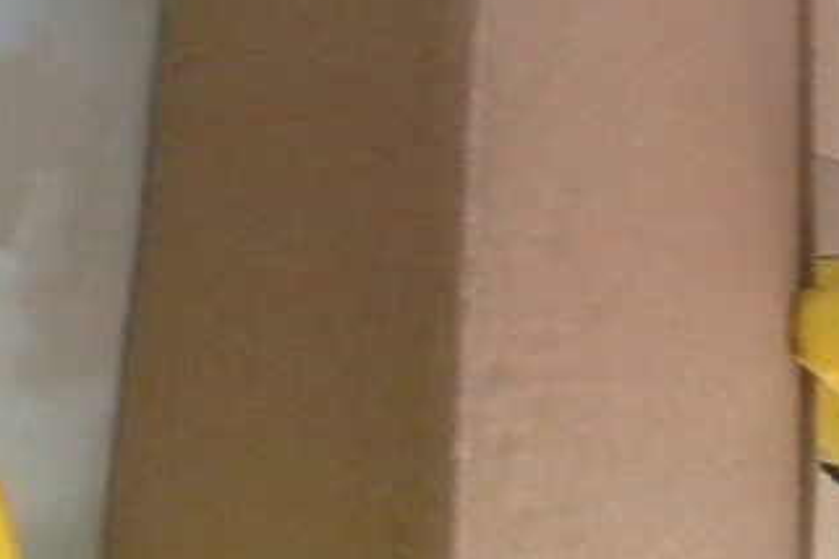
Q1. What offset, measured in the gripper's frame, separates the fingertips from the box at (474, 176) (inches)?
A1. 0.1 to the left / 0.7 up / 1.4 forward

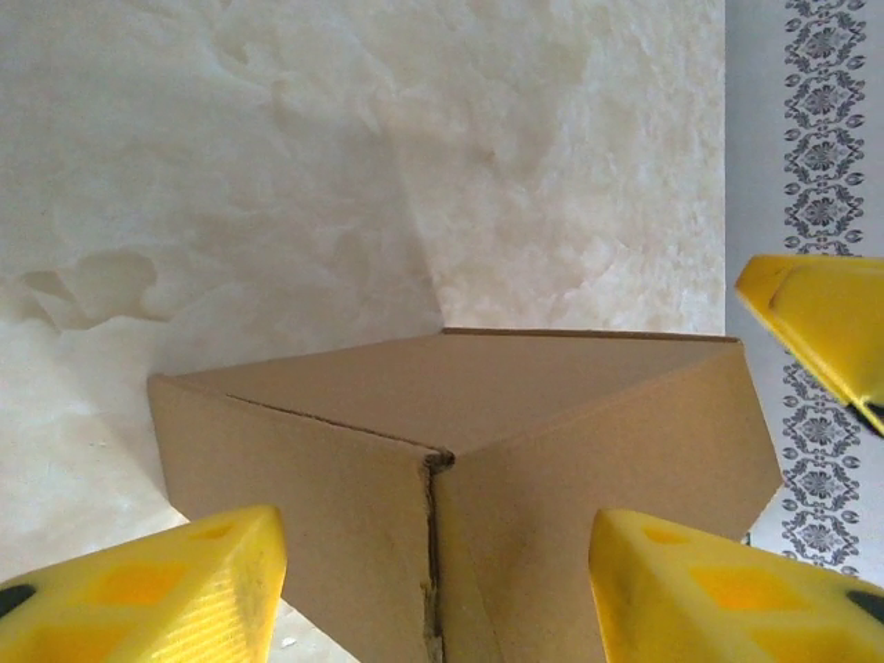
Q2. What offset, measured in the gripper's frame, separates the fingertips from the paper box at (553, 415) (inches)?
A2. 1.0 to the right / 0.1 up / 1.3 forward

